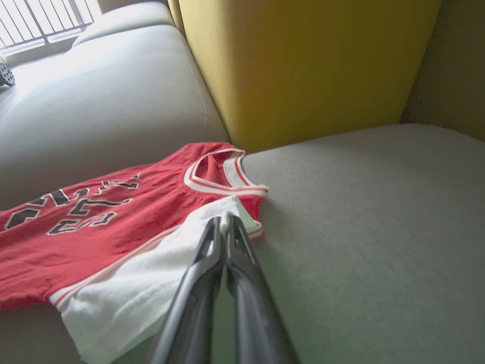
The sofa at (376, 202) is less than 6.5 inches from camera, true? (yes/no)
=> no
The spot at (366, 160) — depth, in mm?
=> 309 millimeters
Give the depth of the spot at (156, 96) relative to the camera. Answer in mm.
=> 557 millimeters
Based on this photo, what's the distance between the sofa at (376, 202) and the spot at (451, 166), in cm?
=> 11.2 centimeters
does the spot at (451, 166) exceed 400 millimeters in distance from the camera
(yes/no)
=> no
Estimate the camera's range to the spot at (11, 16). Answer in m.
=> 2.422 meters
